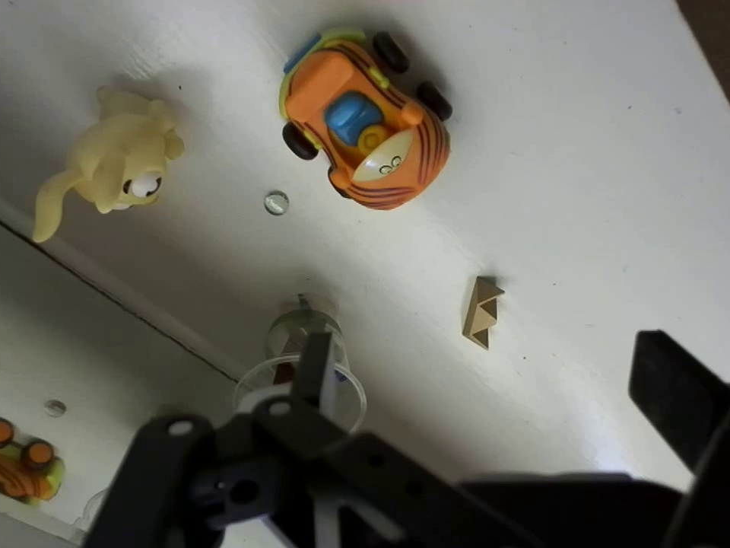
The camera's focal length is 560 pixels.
Estimate depth: the spot at (x=131, y=113).
a. 21.4 cm b. 71.2 cm c. 39.0 cm d. 130.0 cm
Answer:
c
Which is closest to the camera between the spot at (x=250, y=468) and the spot at (x=72, y=383)?
a. the spot at (x=72, y=383) b. the spot at (x=250, y=468)
Answer:
b
checking depth order, the spot at (x=109, y=310) or the spot at (x=384, y=27) nearer the camera?
a. the spot at (x=109, y=310) b. the spot at (x=384, y=27)
Answer:
b
